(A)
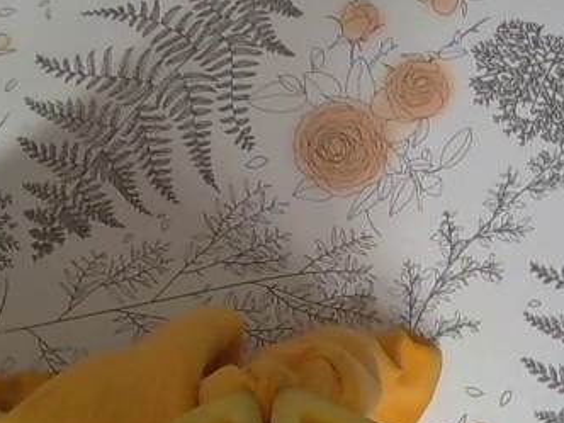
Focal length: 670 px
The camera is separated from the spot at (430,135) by eleven inches.
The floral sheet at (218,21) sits eleven inches from the camera.
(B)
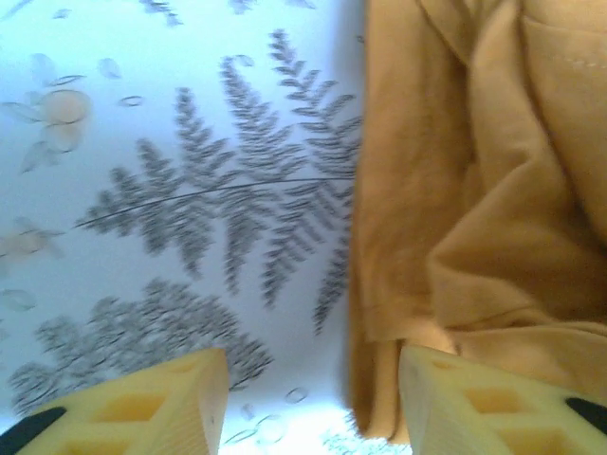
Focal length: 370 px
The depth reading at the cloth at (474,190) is four inches.
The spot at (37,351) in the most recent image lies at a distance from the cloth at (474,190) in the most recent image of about six inches.
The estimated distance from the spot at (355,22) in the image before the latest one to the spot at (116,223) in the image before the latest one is five inches.
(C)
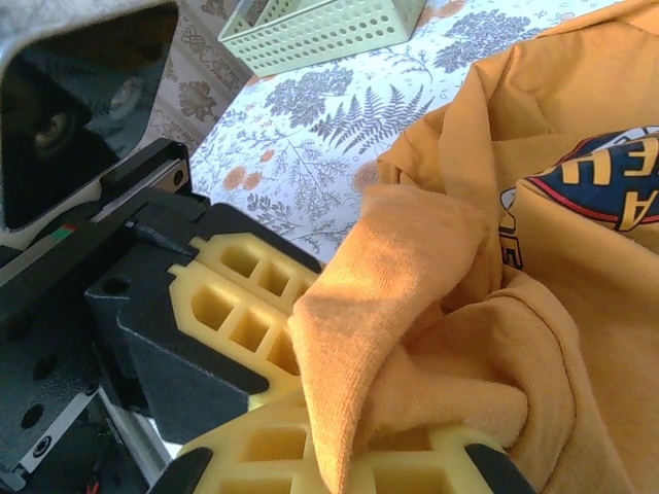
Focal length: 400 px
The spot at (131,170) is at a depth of five inches.
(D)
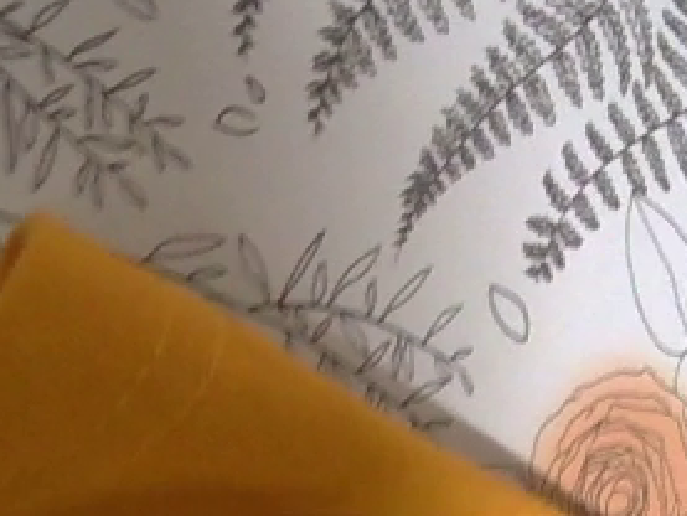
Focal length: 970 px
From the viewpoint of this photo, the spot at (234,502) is four inches away.
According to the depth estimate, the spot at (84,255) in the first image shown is eleven inches from the camera.
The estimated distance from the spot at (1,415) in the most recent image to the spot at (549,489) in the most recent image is three inches.
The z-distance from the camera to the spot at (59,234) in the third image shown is four inches.
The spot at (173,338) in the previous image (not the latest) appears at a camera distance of four inches.
